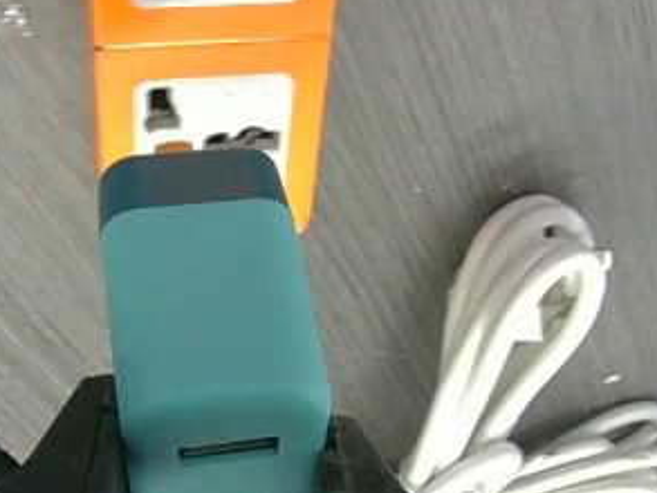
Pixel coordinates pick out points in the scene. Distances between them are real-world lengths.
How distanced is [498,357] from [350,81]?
0.085 metres

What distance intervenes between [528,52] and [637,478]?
184mm

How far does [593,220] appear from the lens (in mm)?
308

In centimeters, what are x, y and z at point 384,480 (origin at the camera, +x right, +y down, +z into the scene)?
(0.6, 2.7, 11.1)

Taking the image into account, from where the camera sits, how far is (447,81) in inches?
10.19

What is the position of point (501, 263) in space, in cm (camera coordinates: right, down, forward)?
(4.7, 0.5, 27.2)

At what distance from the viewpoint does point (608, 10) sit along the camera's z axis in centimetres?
25.9

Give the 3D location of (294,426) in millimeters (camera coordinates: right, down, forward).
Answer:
(-4, 22, 118)

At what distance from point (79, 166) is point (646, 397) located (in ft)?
0.799

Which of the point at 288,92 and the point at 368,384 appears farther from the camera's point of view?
the point at 368,384

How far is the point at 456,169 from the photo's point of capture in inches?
10.95

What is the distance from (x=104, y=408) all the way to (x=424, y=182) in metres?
0.162

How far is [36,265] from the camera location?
25.6cm

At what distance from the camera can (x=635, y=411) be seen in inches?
14.68

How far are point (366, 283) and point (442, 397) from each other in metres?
0.042

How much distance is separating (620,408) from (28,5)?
0.265 m

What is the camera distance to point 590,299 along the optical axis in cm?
27.2

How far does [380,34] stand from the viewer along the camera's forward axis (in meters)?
0.244

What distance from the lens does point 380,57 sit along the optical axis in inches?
9.74
